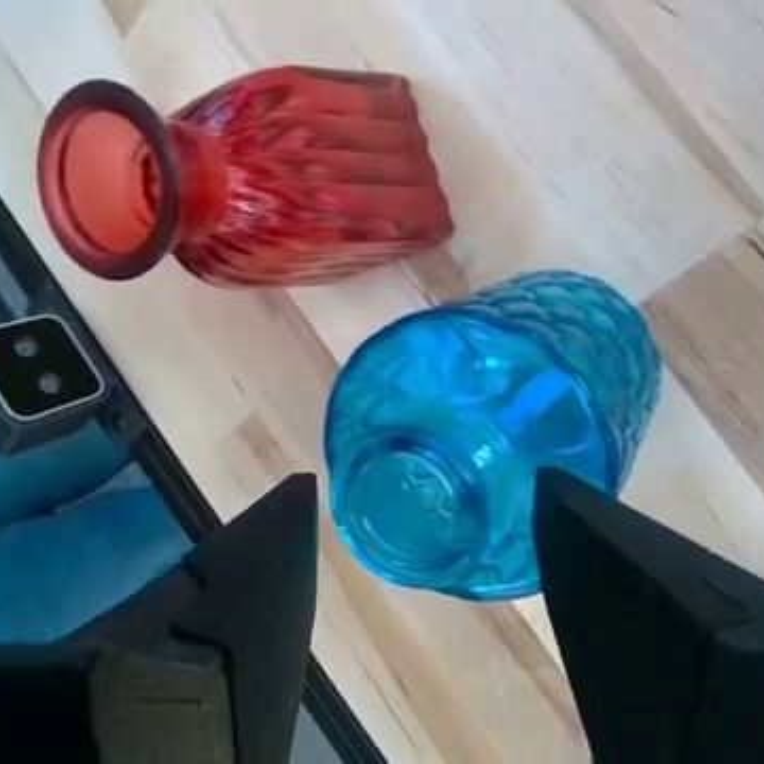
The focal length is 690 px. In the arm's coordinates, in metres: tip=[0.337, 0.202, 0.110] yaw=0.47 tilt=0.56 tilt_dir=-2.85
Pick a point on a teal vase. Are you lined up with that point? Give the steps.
Teal vase: at (489, 431)
Spot straight below the gripper: (456, 479)
Error right in the image ≈ 0.002 m
Error up in the image ≈ 0.007 m
Image right, in the arm's axes = (cos(yaw), sin(yaw)) = (cos(0.47), sin(0.47)) = (0.892, 0.453)
Image up, in the arm's axes = (-sin(yaw), cos(yaw)) = (-0.453, 0.892)
Move = error right × image right + error up × image up = 0.002 × (0.892, 0.453) + 0.007 × (-0.453, 0.892) = (-0.001, 0.007) m
Goal = tip + move = (0.337, 0.202) + (-0.001, 0.007) = (0.336, 0.209) m
Length of the move = √((-0.001)² + 0.007²) = 0.007 m
Lined up (within 0.02 m)? 0.007 < 0.02, so yes
